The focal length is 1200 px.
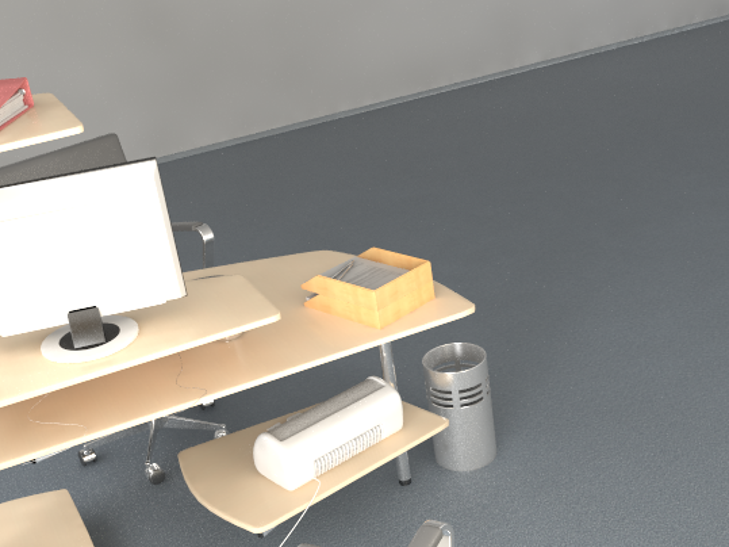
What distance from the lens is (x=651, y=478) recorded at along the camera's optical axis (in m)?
3.69

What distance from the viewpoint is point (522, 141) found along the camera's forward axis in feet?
22.9

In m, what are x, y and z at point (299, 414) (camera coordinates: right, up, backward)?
(-0.19, -0.42, -3.52)

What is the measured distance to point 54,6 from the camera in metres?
7.07

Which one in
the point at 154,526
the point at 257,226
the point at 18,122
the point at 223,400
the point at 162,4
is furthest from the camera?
the point at 162,4

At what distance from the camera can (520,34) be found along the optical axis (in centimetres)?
835

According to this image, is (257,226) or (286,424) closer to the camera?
(286,424)

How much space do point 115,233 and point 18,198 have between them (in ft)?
0.79

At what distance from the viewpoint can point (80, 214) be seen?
9.73 ft

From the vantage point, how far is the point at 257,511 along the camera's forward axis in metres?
3.35

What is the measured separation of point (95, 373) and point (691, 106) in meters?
5.13

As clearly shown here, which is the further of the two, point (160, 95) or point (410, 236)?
point (160, 95)

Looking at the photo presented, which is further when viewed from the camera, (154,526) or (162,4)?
(162,4)

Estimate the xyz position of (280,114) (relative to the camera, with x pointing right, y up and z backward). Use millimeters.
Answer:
(-536, 1020, -7822)

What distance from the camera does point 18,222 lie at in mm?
2943

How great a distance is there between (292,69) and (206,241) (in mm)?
3884

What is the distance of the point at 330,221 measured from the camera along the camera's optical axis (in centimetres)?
621

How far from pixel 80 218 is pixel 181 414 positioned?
1.69 m

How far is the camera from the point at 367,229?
19.8ft

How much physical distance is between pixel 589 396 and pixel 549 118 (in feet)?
11.2

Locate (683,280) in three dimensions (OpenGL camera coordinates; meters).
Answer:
(1.34, -0.03, -4.97)

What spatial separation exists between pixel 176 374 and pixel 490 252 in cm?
260

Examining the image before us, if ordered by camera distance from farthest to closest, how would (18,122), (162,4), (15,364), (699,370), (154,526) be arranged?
(162,4) > (699,370) > (154,526) > (15,364) > (18,122)
